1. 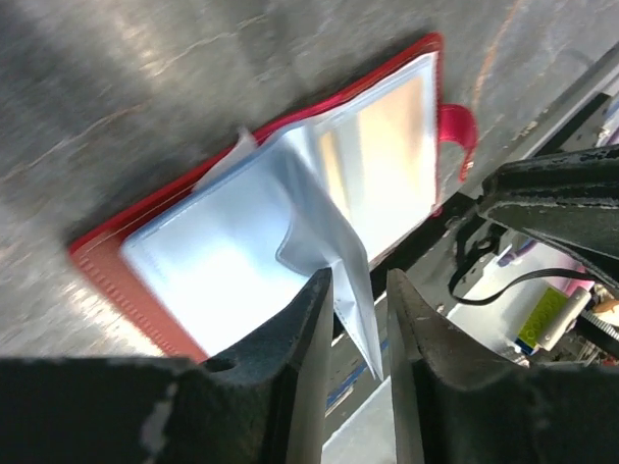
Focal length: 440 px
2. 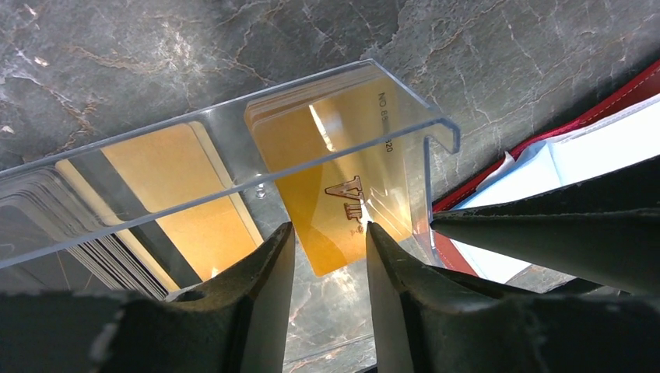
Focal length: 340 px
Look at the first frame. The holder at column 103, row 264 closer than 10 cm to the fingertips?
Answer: Yes.
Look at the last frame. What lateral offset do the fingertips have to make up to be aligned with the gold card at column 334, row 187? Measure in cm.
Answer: right: 0.2
